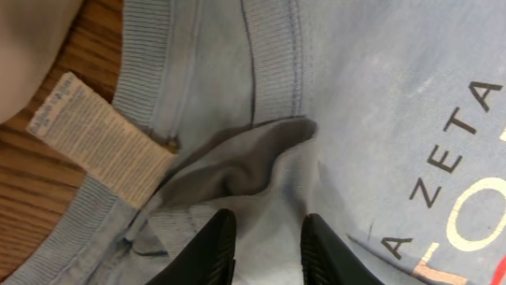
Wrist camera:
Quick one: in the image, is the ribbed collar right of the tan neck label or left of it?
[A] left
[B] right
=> B
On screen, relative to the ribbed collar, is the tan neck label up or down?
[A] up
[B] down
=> B
